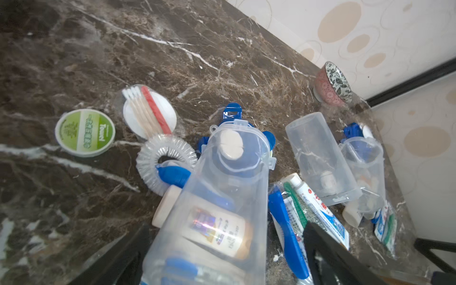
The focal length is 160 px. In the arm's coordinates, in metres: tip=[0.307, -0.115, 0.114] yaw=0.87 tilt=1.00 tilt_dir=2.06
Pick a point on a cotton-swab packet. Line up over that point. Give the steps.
Cotton-swab packet: pixel (149, 112)
Spot straight below the gripper: (178, 226)
Gap right in the image ≈ -0.053 m
Gap up in the image ≈ 0.119 m
Image right, in the arm's axes = (cos(yaw), sin(yaw)) = (cos(0.87), sin(0.87)) = (0.645, 0.764)
Image up, in the arm's axes = (-sin(yaw), cos(yaw)) = (-0.764, 0.645)
Move = gap right × image right + gap up × image up = -0.053 × (0.645, 0.764) + 0.119 × (-0.764, 0.645) = (-0.125, 0.036) m
Target = tip + move = (0.307, -0.115) + (-0.125, 0.036) = (0.182, -0.079) m
Distance to move = √((-0.125)² + 0.036²) = 0.130 m
Lined up to begin with (within 0.02 m)? 0.130 ≥ 0.02, so no
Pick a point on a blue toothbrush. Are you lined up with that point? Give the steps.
Blue toothbrush: pixel (286, 222)
Spot straight below the gripper: (178, 226)
Gap right in the image ≈ 0.130 m
Gap up in the image ≈ 0.005 m
Image right, in the arm's axes = (cos(yaw), sin(yaw)) = (cos(0.87), sin(0.87)) = (0.645, 0.764)
Image up, in the arm's axes = (-sin(yaw), cos(yaw)) = (-0.764, 0.645)
Move = gap right × image right + gap up × image up = 0.130 × (0.645, 0.764) + 0.005 × (-0.764, 0.645) = (0.080, 0.103) m
Target = tip + move = (0.307, -0.115) + (0.080, 0.103) = (0.387, -0.012) m
Distance to move = √(0.080² + 0.103²) = 0.130 m
Lined up (within 0.02 m)? 0.130 ≥ 0.02, so no
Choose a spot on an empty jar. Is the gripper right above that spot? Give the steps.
Empty jar: pixel (321, 158)
Spot straight below the gripper: (178, 226)
Gap right in the image ≈ 0.223 m
Gap up in the image ≈ 0.099 m
Image right, in the arm's axes = (cos(yaw), sin(yaw)) = (cos(0.87), sin(0.87)) = (0.645, 0.764)
Image up, in the arm's axes = (-sin(yaw), cos(yaw)) = (-0.764, 0.645)
Move = gap right × image right + gap up × image up = 0.223 × (0.645, 0.764) + 0.099 × (-0.764, 0.645) = (0.068, 0.234) m
Target = tip + move = (0.307, -0.115) + (0.068, 0.234) = (0.375, 0.119) m
Distance to move = √(0.068² + 0.234²) = 0.244 m
Lined up (within 0.02 m)? 0.244 ≥ 0.02, so no
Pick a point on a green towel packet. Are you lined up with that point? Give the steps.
Green towel packet: pixel (85, 132)
Spot straight below the gripper: (178, 226)
Gap right in the image ≈ -0.104 m
Gap up in the image ≈ 0.080 m
Image right, in the arm's axes = (cos(yaw), sin(yaw)) = (cos(0.87), sin(0.87)) = (0.645, 0.764)
Image up, in the arm's axes = (-sin(yaw), cos(yaw)) = (-0.764, 0.645)
Move = gap right × image right + gap up × image up = -0.104 × (0.645, 0.764) + 0.080 × (-0.764, 0.645) = (-0.128, -0.028) m
Target = tip + move = (0.307, -0.115) + (-0.128, -0.028) = (0.179, -0.143) m
Distance to move = √((-0.128)² + (-0.028)²) = 0.131 m
Lined up (within 0.02 m)? 0.131 ≥ 0.02, so no
